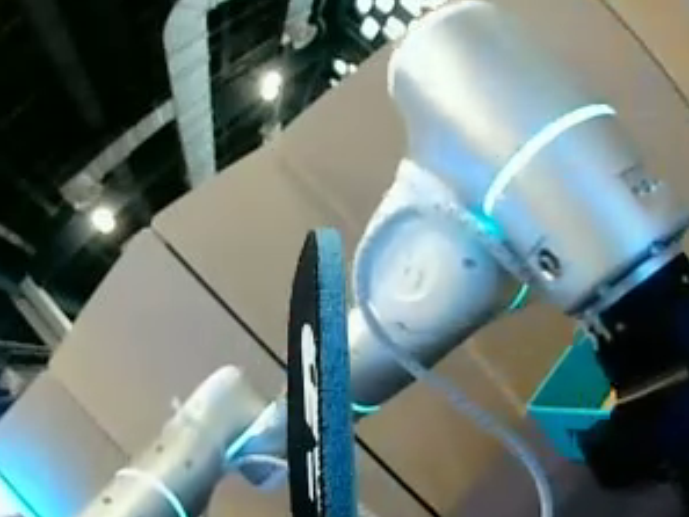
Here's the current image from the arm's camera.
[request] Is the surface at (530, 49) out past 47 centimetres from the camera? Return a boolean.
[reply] false
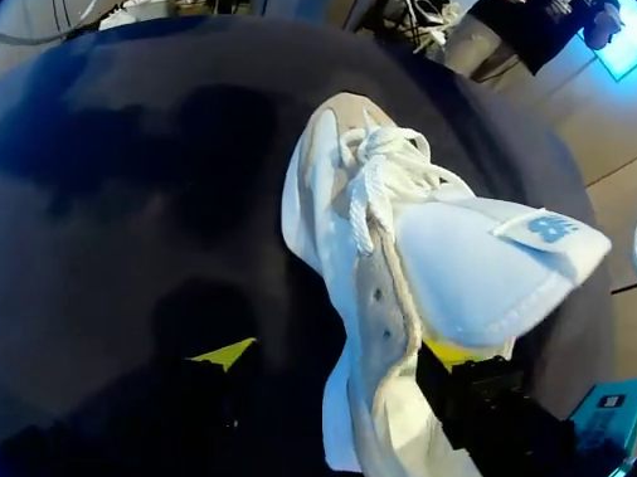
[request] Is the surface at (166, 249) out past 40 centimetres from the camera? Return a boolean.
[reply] false
